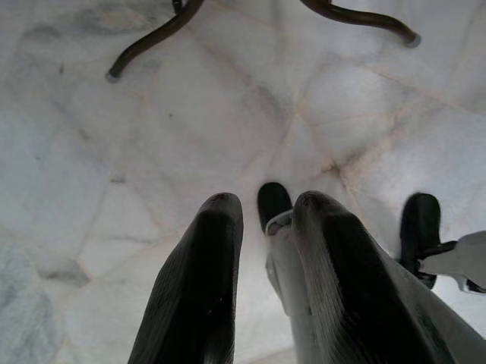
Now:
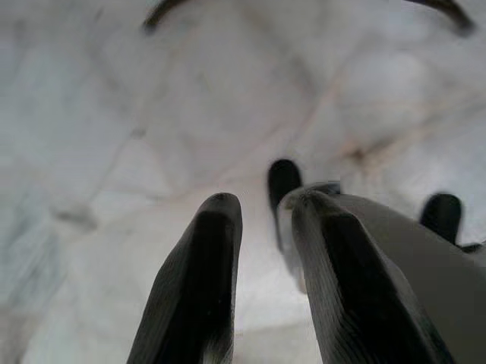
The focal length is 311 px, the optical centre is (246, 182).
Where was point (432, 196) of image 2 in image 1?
[411, 197]
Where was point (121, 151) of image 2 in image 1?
[102, 200]
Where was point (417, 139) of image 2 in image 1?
[386, 146]
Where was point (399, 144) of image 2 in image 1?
[371, 154]
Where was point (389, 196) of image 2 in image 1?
[370, 204]
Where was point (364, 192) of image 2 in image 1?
[347, 204]
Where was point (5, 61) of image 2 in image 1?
out of view
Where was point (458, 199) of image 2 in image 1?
[434, 197]
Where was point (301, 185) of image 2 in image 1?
[285, 207]
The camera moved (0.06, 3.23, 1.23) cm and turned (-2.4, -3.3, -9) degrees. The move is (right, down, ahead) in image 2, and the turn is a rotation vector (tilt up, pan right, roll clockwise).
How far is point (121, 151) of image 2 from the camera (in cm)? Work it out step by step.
In image 1: (102, 200)
Lens distortion: small
With the camera's turn undone = (102, 200) rotated by (2.4, 3.3, 9) degrees = (123, 166)
Parallax in y = 166 - 151 = 15 px
Pixels from centre = 166 - 182 = -16 px
Depth = (focal length * move down - pixels from centre * move ahead) / parallax = (311 * 3.23 - (-16) * 1.23) / 15 = (1004.53 - (-19.68)) / 15 = 1024.21 / 15 = 68.3 cm
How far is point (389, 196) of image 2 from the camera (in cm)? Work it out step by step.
In image 1: (370, 204)
Lens distortion: small
With the camera's turn undone = (370, 204) rotated by (2.4, 3.3, 9) degrees = (387, 212)
Parallax in y = 212 - 196 = 16 px
Pixels from centre = 212 - 182 = 30 px
Depth = (focal length * move down - pixels from centre * move ahead) / parallax = (311 * 3.23 - 30 * 1.23) / 16 = (1004.53 - 36.9) / 16 = 967.63 / 16 = 60.5 cm
